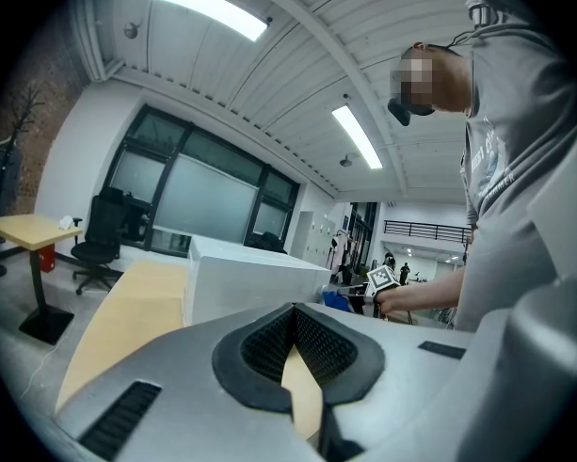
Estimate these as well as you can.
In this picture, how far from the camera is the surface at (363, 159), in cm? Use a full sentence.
The surface at (363, 159) appears at a camera distance of 239 cm.

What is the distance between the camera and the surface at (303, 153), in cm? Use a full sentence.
By my estimate, the surface at (303, 153) is 281 cm from the camera.

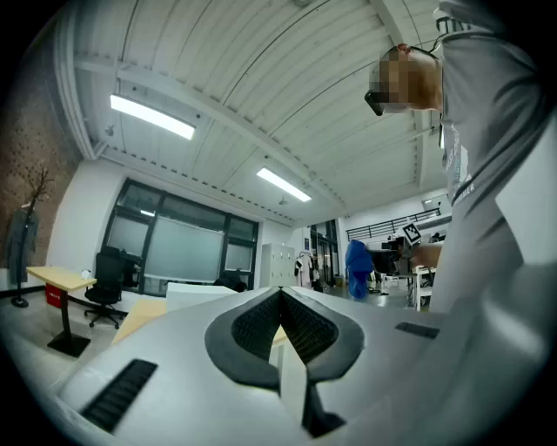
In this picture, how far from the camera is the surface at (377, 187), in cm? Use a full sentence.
The surface at (377, 187) appears at a camera distance of 265 cm.

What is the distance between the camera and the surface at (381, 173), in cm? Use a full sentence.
By my estimate, the surface at (381, 173) is 221 cm from the camera.

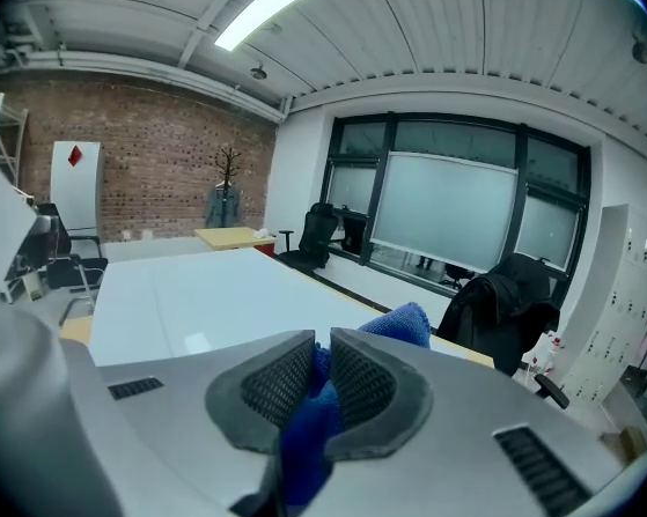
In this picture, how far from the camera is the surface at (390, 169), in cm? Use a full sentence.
The surface at (390, 169) appears at a camera distance of 218 cm.

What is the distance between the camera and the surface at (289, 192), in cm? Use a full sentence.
By my estimate, the surface at (289, 192) is 285 cm from the camera.

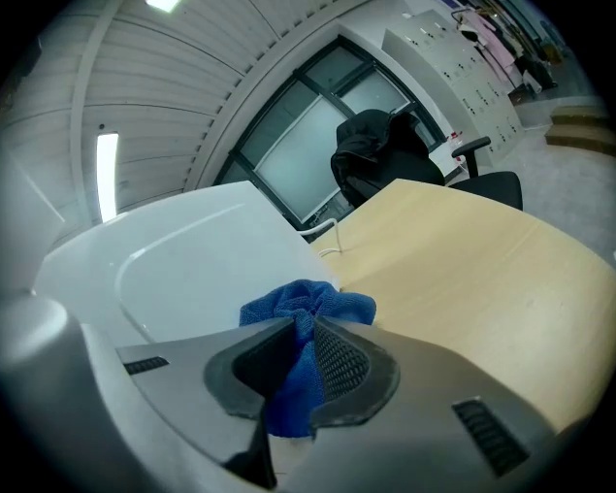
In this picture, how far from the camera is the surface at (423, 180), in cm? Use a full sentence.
The surface at (423, 180) appears at a camera distance of 65 cm.

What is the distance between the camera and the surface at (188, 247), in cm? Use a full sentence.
By my estimate, the surface at (188, 247) is 11 cm from the camera.

